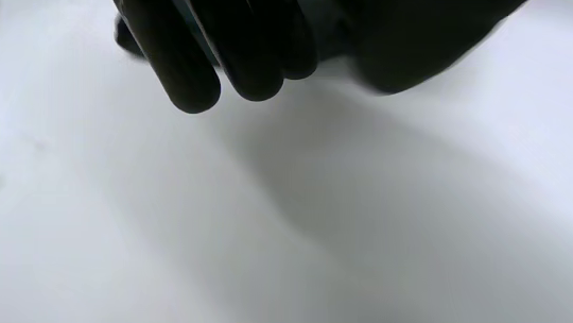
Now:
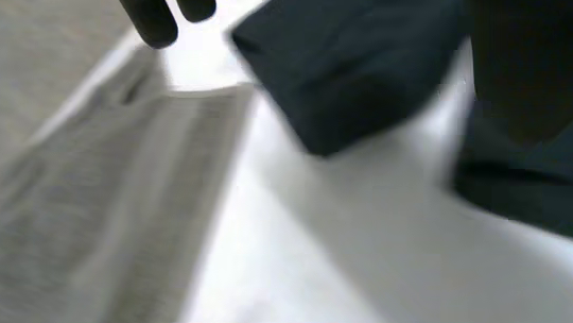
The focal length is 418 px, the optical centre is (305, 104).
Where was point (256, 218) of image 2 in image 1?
out of view
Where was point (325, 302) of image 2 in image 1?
[42, 168]
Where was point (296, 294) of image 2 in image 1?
[20, 169]
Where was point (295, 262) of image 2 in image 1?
[20, 146]
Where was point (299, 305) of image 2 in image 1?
[23, 176]
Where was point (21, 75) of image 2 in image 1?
out of view
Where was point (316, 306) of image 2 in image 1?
[36, 173]
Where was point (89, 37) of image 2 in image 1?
out of view
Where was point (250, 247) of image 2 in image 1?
out of view
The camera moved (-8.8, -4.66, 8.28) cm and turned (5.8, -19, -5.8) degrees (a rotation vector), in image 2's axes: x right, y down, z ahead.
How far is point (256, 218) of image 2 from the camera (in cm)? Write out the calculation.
Match in image 1: out of view, so can't triangulate
Depth by eye ~ 26.6 cm
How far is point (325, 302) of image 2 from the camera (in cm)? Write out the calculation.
Match in image 1: (42, 168)
Lens distortion: small
Corrected for the turn = (42, 168) rotated by (-5.8, 19, 5.8) degrees = (198, 183)
Disparity in x = 198 - 325 = -127 px
Pixels from centre = 198 - 305 = -107 px
Depth = (focal length * move right - pixels from centre * move ahead) / disparity = (418 * (-8.8) - (-107) * 8.28) / (-127) = (-3678.4 - (-885.96)) / (-127) = -2792.44 / (-127) = 22.0 cm
